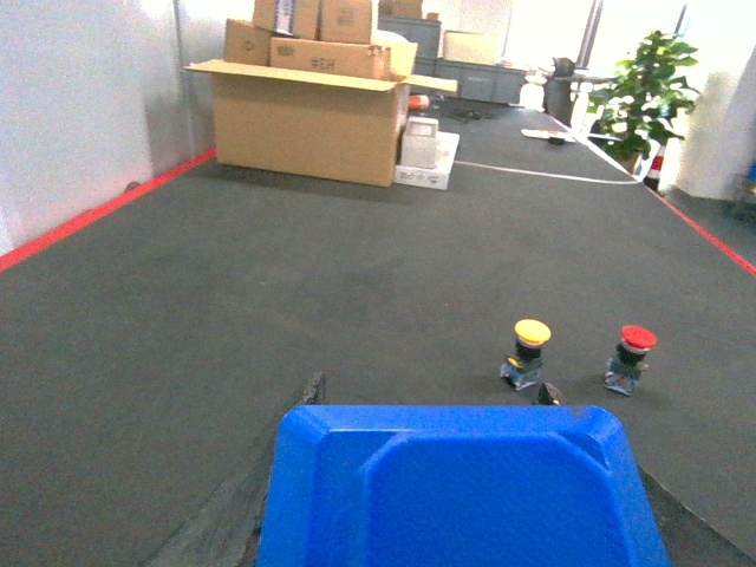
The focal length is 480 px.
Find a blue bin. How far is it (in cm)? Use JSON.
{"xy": [379, 484], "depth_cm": 5.8}
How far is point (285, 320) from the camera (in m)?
0.65
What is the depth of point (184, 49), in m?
1.18
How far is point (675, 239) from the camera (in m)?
1.09
